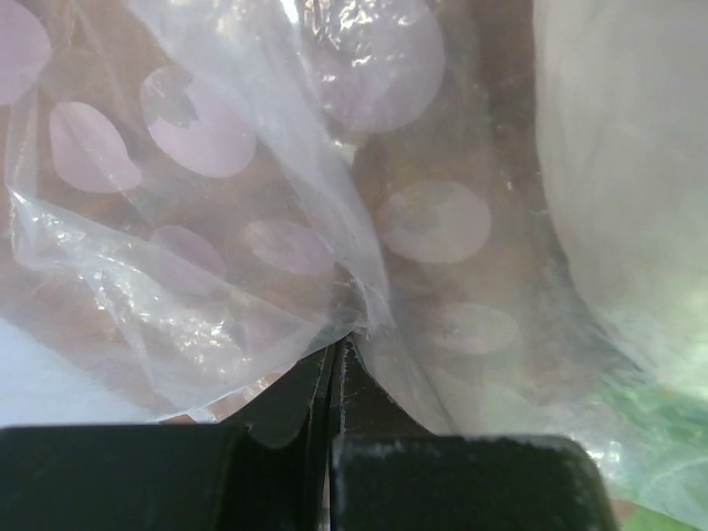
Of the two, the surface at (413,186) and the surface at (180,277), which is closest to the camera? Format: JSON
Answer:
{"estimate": "surface at (413,186)"}
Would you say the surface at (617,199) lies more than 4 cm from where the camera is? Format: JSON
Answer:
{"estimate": true}
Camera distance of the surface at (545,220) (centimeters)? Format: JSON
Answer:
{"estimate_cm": 9.8}
